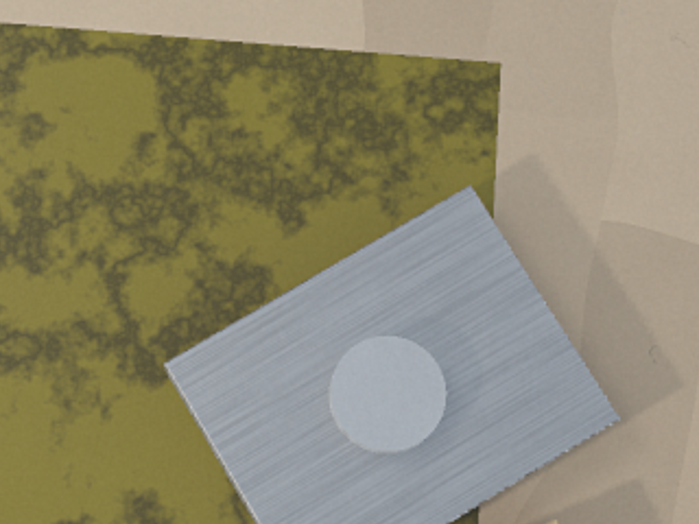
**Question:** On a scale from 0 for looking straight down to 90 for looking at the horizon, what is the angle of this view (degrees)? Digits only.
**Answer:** 13

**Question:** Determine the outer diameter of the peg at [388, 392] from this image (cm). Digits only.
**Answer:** 3

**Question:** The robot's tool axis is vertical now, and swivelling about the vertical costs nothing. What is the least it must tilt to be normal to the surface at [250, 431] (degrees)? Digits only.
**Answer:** 0

